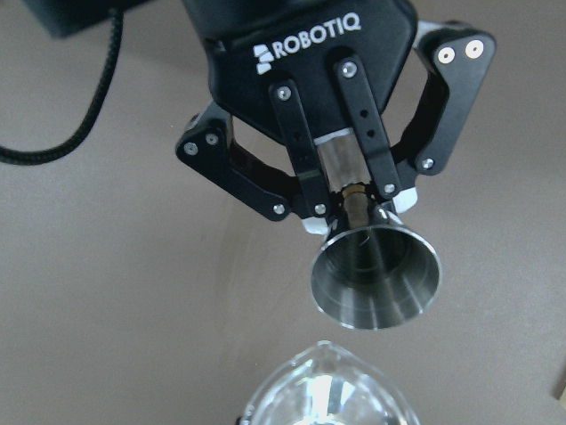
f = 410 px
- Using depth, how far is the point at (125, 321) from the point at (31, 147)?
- 6.8 inches.
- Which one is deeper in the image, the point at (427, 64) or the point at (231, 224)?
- The point at (231, 224).
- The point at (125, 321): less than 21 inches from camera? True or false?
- True.
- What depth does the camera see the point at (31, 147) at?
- 13.6 inches.
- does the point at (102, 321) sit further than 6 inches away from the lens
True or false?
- True.
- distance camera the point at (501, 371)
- 15.2 inches.
